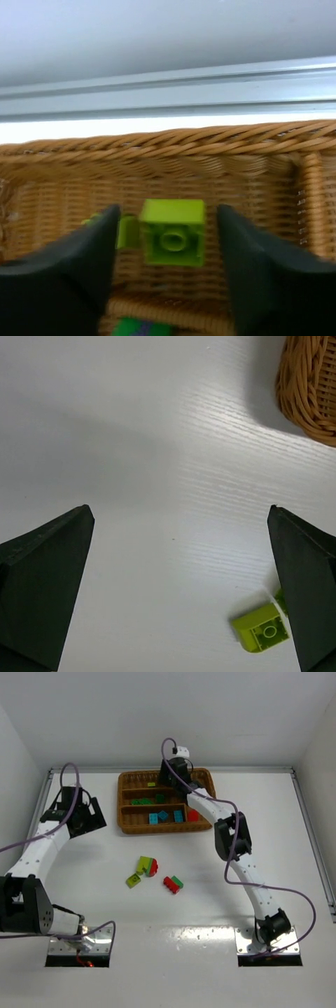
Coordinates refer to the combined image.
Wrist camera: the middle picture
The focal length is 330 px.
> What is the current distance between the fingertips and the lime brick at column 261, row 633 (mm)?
233mm.
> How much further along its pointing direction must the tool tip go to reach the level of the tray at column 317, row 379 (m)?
0.108m.
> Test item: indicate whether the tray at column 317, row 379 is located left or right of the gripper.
Right.
